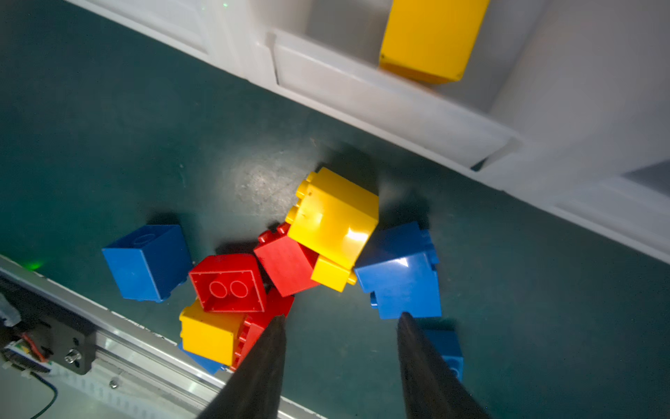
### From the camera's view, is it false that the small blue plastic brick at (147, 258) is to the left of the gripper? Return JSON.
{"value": "no"}

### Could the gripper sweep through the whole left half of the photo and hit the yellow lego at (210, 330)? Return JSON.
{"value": "yes"}

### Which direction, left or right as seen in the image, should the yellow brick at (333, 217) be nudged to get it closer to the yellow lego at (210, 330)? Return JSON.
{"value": "left"}

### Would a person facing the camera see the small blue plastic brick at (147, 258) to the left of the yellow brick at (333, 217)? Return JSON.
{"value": "no"}

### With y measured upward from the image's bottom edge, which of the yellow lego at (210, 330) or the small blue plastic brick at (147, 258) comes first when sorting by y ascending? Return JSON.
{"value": "the yellow lego"}

